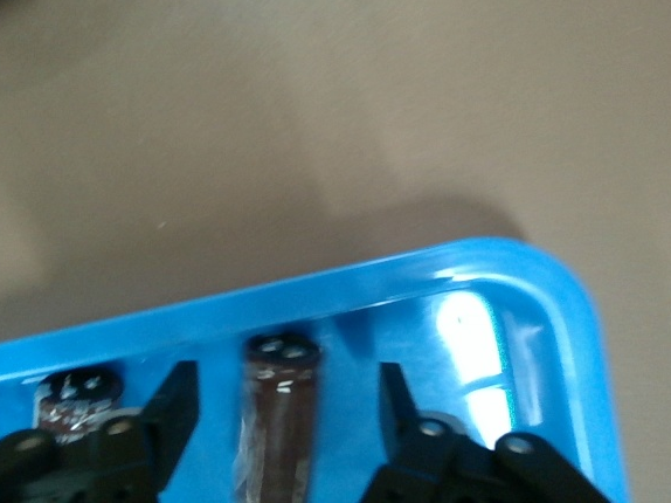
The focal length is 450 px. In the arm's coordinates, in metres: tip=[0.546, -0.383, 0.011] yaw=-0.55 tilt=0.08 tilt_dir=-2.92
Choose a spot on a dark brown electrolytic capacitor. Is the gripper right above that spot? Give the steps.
Dark brown electrolytic capacitor: at (279, 421)
Going straight down, the gripper lands at: (287, 398)
Error right in the image ~ -0.002 m
Error up in the image ~ -0.004 m
Image right, in the arm's axes = (cos(yaw), sin(yaw)) = (cos(-0.55), sin(-0.55)) = (0.853, -0.523)
Image up, in the arm's axes = (-sin(yaw), cos(yaw)) = (0.523, 0.853)
Move = error right * image right + error up * image up = -0.002 * (0.853, -0.523) + (-0.004) * (0.523, 0.853) = (-0.004, -0.002) m
Target = tip + move = (0.546, -0.383) + (-0.004, -0.002) = (0.542, -0.385) m
Length of the move = sqrt((-0.004)**2 + (-0.002)**2) = 0.004 m
Lined up (within 0.02 m)? 0.004 < 0.02, so yes
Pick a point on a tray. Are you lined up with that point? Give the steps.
Tray: at (406, 274)
Going straight down, the gripper lands at: (287, 398)
Error right in the image ~ 0.040 m
Error up in the image ~ 0.050 m
Image right, in the arm's axes = (cos(yaw), sin(yaw)) = (cos(-0.55), sin(-0.55)) = (0.853, -0.523)
Image up, in the arm's axes = (-sin(yaw), cos(yaw)) = (0.523, 0.853)
Move = error right * image right + error up * image up = 0.040 * (0.853, -0.523) + 0.050 * (0.523, 0.853) = (0.060, 0.022) m
Target = tip + move = (0.546, -0.383) + (0.060, 0.022) = (0.606, -0.361) m
Length of the move = sqrt(0.060**2 + 0.022**2) = 0.064 m
Lined up (within 0.02 m)? 0.064 >= 0.02, so no
